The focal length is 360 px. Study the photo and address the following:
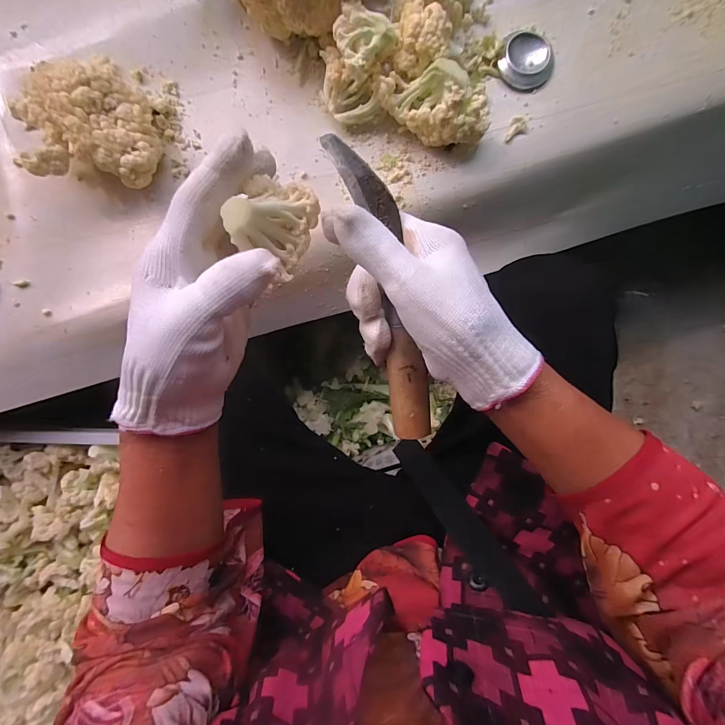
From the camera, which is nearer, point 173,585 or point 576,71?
point 173,585

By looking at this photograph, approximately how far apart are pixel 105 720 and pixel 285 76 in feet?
1.842

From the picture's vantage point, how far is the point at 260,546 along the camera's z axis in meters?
0.340

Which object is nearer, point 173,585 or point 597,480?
point 597,480

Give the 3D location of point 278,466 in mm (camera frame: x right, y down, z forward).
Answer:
(-88, 109, 379)

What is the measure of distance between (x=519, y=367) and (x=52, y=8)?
2.008ft

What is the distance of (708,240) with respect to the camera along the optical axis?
28.19 inches

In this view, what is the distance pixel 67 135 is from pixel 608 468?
529 millimetres

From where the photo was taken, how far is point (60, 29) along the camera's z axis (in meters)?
0.398

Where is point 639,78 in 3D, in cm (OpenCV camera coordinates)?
(30.4, -31.2, 39.6)

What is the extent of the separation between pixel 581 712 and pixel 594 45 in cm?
58.2

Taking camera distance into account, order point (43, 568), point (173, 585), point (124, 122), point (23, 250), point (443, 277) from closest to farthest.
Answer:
point (443, 277)
point (173, 585)
point (124, 122)
point (23, 250)
point (43, 568)

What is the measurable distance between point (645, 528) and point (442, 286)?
0.596ft

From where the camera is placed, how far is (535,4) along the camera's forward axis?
39.7 cm

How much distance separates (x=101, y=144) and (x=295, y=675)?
1.609 feet

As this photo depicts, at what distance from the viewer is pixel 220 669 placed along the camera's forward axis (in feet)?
0.778

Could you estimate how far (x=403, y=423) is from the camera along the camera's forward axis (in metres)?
0.241

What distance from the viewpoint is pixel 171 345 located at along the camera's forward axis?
0.634ft

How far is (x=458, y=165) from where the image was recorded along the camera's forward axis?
1.337 ft

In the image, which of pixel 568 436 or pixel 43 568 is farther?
pixel 43 568

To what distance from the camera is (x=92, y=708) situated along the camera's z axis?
0.645ft

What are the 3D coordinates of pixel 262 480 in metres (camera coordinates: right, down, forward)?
(-0.101, 0.119, 0.363)

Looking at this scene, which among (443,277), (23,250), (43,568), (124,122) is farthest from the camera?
(43,568)
